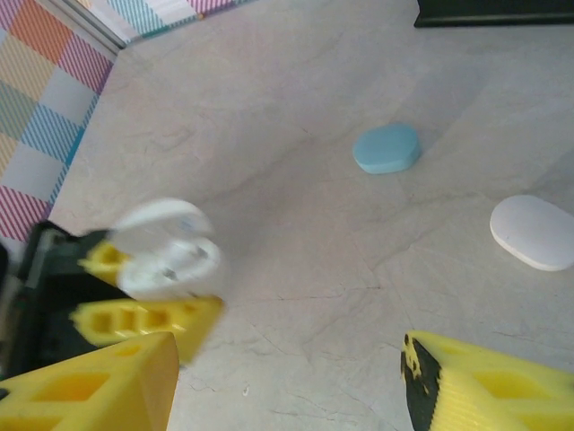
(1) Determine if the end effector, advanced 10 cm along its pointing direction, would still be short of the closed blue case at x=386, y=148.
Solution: yes
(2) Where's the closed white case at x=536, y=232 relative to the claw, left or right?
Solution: right
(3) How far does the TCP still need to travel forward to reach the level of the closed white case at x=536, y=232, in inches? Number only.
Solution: 6
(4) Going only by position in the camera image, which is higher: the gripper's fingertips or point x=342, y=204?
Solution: point x=342, y=204
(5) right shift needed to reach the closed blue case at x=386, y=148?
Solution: yes
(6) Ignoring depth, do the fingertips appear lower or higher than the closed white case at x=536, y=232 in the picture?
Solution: lower
